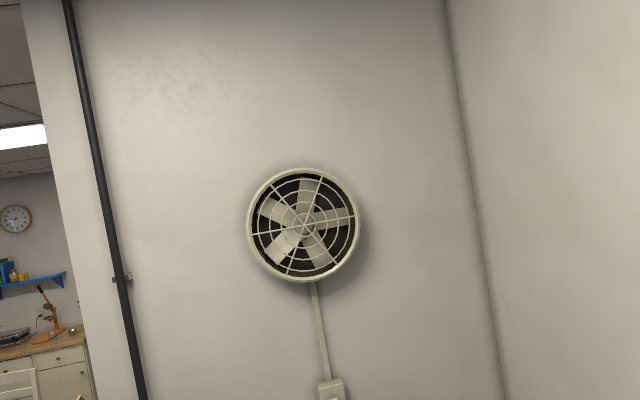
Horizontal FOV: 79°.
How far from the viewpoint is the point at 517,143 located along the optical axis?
3.063ft

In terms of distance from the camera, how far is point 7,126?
2168 mm

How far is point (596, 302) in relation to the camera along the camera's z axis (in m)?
0.783

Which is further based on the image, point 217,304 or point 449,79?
point 449,79

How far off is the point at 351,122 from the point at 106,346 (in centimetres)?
88.3

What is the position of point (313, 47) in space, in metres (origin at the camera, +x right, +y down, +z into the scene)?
(-0.018, -0.422, 1.085)

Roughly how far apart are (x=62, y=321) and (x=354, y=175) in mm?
4400

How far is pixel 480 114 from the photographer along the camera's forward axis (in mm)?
1061

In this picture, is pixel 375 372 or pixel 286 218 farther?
pixel 375 372

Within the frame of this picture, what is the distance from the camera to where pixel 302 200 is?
1047 millimetres

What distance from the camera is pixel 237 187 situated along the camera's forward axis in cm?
106.0

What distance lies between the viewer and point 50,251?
414.9 centimetres

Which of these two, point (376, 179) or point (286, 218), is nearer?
point (286, 218)

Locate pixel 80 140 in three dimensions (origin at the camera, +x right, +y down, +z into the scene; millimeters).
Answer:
(-611, -152, 1000)

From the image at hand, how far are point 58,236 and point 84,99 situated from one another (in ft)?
12.890

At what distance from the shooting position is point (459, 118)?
1.152 meters

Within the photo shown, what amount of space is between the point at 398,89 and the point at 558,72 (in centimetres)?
43.0

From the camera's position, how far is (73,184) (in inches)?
39.34

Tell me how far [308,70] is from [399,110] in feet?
0.925

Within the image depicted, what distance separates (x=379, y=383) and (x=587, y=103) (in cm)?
87.6

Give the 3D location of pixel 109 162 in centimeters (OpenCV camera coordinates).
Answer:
(-54.3, -9.7, 101.1)
